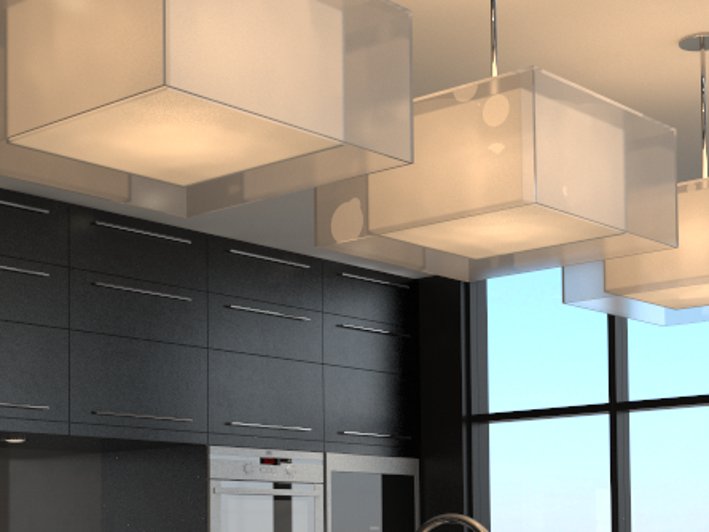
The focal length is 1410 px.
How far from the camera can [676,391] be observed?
610cm

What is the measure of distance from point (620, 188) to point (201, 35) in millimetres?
1139

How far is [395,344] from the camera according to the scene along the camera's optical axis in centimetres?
678

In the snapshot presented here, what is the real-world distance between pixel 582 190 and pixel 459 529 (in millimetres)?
4092

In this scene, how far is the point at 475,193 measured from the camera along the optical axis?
2712 mm

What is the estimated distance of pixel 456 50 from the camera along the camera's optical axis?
3.88 meters

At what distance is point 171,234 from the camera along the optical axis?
5756mm

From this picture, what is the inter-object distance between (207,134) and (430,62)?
1786 millimetres

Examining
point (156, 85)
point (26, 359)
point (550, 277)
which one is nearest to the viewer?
point (156, 85)

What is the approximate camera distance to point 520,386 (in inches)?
261

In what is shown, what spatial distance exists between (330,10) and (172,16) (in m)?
0.34

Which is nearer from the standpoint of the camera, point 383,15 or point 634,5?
point 383,15

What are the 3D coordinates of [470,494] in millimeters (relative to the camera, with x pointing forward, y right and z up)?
(6647, 557, -1085)

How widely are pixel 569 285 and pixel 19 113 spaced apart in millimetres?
1867

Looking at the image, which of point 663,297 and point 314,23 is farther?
point 663,297

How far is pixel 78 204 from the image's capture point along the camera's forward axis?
545 cm

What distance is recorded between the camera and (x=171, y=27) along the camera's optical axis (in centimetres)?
197

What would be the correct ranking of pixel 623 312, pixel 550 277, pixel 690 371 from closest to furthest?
pixel 623 312 < pixel 690 371 < pixel 550 277

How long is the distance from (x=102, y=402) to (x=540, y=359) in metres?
2.20

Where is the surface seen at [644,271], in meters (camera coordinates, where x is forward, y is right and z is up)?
(3.54, 0.72, -0.02)

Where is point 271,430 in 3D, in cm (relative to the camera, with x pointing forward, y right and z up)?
(604, -36, -71)

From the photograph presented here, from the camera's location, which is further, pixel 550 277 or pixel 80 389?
pixel 550 277

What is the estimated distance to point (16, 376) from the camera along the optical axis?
16.6ft
